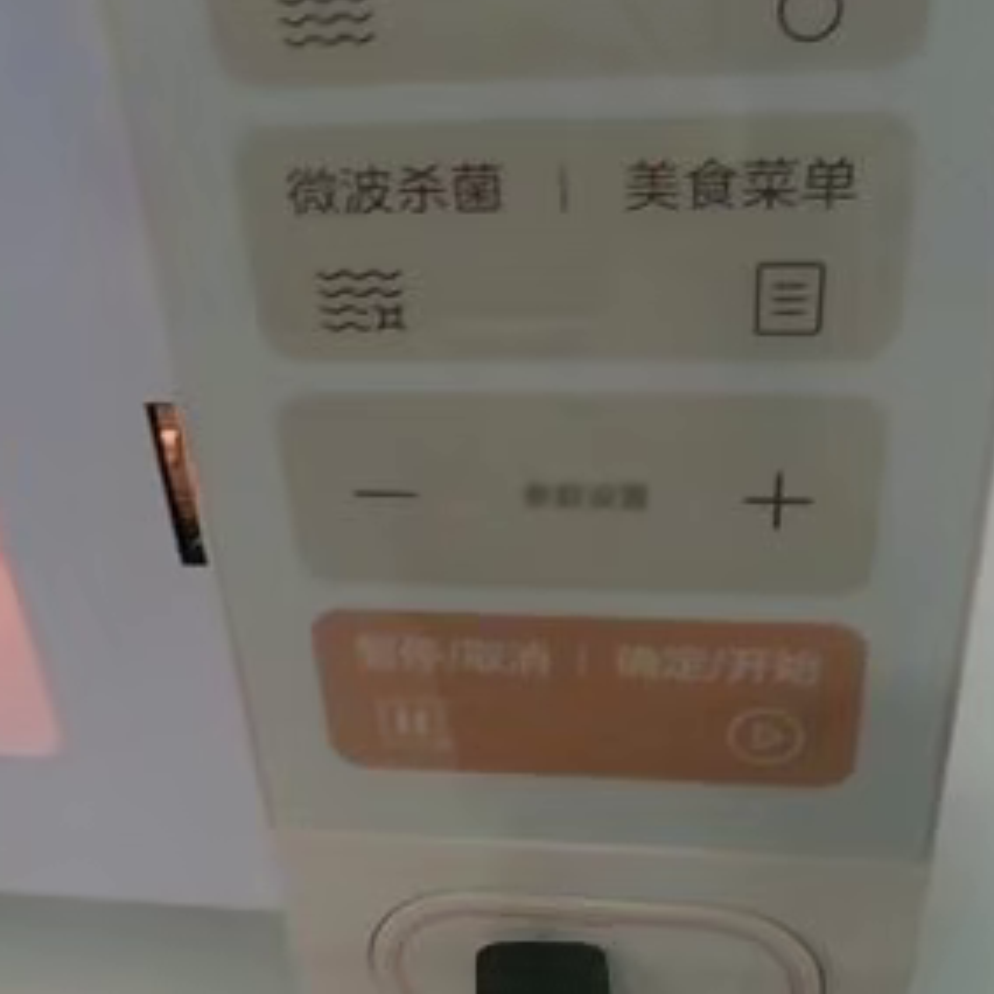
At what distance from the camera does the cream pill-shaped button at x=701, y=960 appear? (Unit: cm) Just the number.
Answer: 17.2
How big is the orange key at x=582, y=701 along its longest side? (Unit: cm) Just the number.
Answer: 6.0
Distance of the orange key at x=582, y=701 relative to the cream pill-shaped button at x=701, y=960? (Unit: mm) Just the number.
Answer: 44
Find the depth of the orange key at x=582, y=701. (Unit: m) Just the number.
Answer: 0.152
